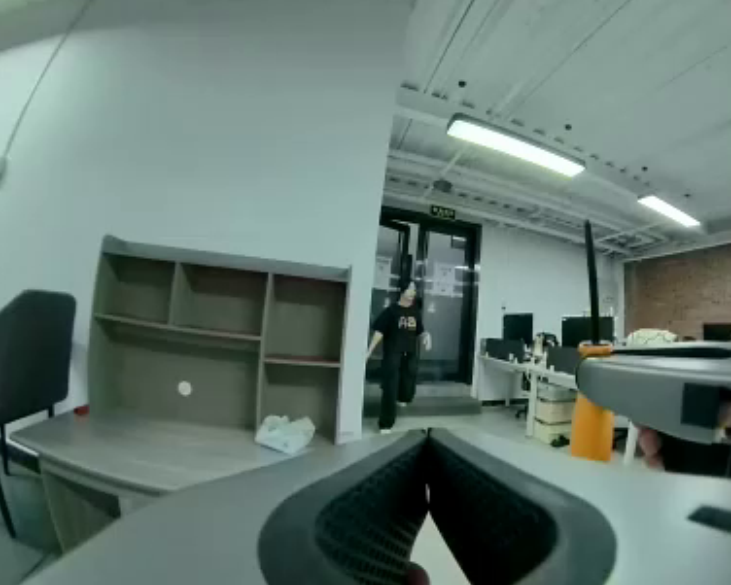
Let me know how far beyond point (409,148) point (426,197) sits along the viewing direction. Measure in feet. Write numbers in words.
Two feet

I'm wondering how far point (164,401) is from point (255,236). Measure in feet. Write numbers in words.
Two feet

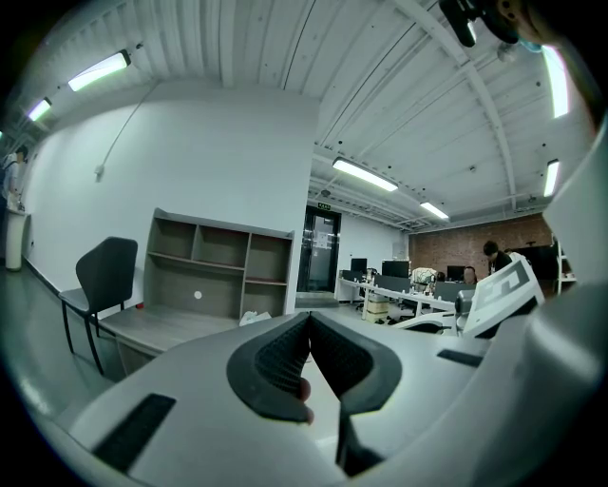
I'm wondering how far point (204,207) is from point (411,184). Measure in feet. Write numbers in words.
Eleven feet

